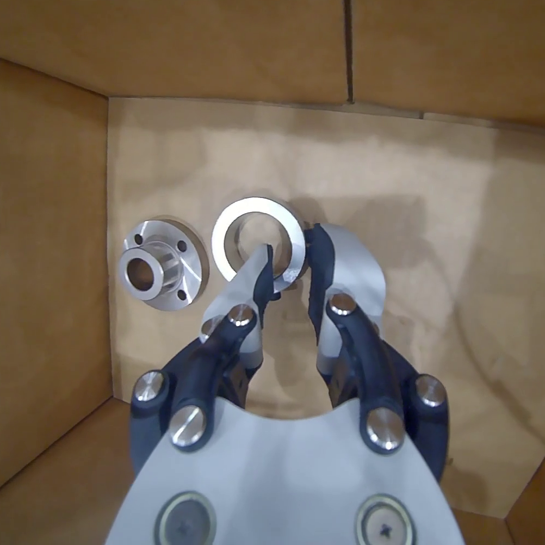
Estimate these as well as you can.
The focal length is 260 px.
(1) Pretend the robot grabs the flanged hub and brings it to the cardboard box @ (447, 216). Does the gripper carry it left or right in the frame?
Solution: Right
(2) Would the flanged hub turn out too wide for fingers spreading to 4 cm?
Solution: Yes
